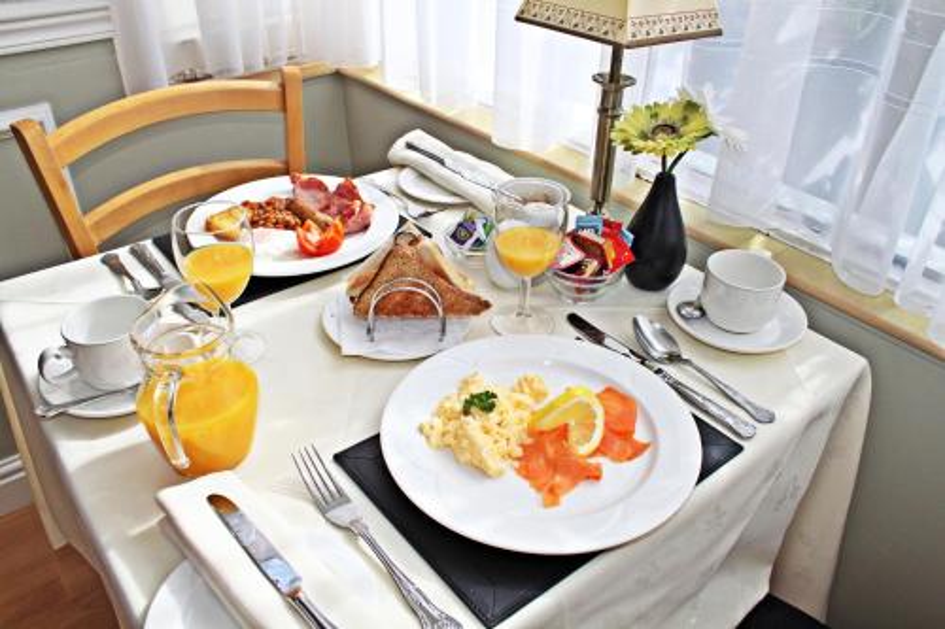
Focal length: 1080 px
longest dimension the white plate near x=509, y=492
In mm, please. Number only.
263
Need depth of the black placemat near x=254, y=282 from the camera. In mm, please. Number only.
1162
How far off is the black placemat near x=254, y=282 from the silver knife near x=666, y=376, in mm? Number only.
454
